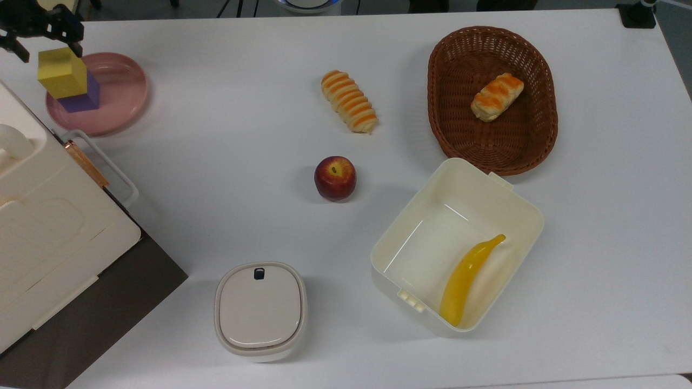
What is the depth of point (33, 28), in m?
0.762
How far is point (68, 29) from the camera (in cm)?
78.2
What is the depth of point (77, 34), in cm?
79.7
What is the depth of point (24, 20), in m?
0.731
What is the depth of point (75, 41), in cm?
81.7
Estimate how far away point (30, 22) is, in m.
0.760
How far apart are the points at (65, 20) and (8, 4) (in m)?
0.080
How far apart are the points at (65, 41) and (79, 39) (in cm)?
2.4
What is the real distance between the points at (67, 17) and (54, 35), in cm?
3.9
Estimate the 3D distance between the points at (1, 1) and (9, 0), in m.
0.011
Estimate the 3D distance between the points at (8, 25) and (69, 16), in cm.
8.8
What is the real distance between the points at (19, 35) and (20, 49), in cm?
5.5
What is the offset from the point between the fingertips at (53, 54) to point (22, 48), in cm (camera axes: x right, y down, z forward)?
-4.2, -0.5, -1.8
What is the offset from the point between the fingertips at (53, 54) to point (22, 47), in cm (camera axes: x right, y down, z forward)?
-4.3, -0.8, -1.8
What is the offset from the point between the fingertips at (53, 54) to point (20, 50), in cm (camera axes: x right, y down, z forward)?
-4.1, -0.1, -2.3
